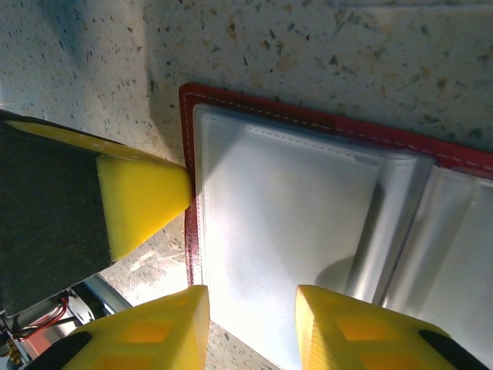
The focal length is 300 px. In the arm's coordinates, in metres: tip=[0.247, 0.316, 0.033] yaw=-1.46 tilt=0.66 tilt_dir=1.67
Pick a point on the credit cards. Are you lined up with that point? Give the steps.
Credit cards: at (285, 223)
Spot straight below the gripper: (276, 275)
Gap right in the image: about 0.002 m
Gap up in the image: about 0.022 m
Image right, in the arm's axes = (cos(yaw), sin(yaw)) = (cos(-1.46), sin(-1.46)) = (0.111, -0.994)
Image up, in the arm's axes = (-sin(yaw), cos(yaw)) = (0.994, 0.111)
Move = gap right * image right + gap up * image up = 0.002 * (0.111, -0.994) + 0.022 * (0.994, 0.111) = (0.022, 0.000) m
New position = tip + move = (0.247, 0.316) + (0.022, 0.000) = (0.269, 0.316) m
Length of the move = sqrt(0.022^2 + 0.000^2) = 0.022 m
Lined up (within 0.02 m)? 0.022 >= 0.02, so no
